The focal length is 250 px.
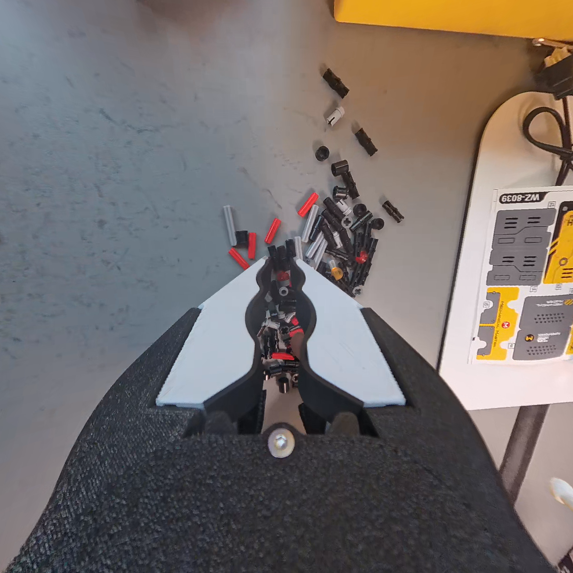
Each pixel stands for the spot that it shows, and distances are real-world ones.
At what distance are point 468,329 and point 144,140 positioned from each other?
0.810 feet

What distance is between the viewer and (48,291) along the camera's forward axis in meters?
0.14

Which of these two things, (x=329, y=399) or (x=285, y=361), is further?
(x=285, y=361)

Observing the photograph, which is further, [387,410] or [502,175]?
[502,175]

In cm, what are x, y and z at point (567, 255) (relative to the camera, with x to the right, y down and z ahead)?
(19.4, -2.1, 17.1)

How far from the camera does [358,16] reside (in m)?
0.12

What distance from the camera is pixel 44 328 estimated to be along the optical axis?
14.8cm

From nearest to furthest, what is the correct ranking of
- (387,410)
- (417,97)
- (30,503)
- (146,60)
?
(387,410)
(146,60)
(417,97)
(30,503)

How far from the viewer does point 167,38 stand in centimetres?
12.3

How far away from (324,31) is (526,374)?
28.3 centimetres

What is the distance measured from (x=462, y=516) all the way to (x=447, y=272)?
0.17 metres

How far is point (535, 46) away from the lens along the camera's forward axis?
14.8 centimetres

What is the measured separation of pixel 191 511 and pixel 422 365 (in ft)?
0.22

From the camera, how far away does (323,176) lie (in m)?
0.15

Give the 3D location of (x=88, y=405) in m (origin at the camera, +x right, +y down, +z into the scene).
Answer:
(-0.132, 0.080, 0.164)

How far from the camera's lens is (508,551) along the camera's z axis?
40 millimetres

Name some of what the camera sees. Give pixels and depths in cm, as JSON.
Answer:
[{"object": "sticker sheet", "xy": [530, 276], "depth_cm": 17.4}, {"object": "grey table", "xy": [117, 150], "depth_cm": 13.2}, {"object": "grey axle", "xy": [229, 225], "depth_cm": 14.4}]

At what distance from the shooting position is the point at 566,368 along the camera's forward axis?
0.21 meters
